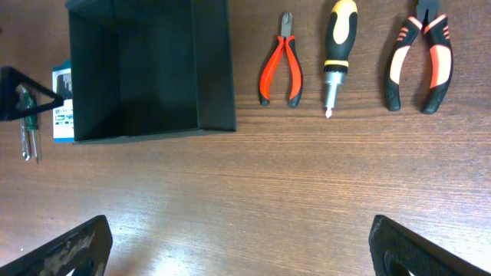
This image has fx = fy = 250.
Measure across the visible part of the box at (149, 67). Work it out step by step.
Actual size ≈ 21.3 cm
Edge pixels: (72, 72), (231, 62)
Size in pixels = sqrt((231 - 72)^2 + (72 - 62)^2) = 159 px
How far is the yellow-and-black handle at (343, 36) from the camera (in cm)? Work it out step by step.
Actual size ≈ 2.7 cm
Edge pixels: (327, 34), (354, 38)
Size in pixels = sqrt((354 - 327)^2 + (38 - 34)^2) = 27 px
Distance from the camera = focal length * actual size / size in pixels = 250 * 2.7 / 27 = 25.0 cm
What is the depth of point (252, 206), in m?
0.313
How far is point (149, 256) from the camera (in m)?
0.374
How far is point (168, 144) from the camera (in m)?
0.364
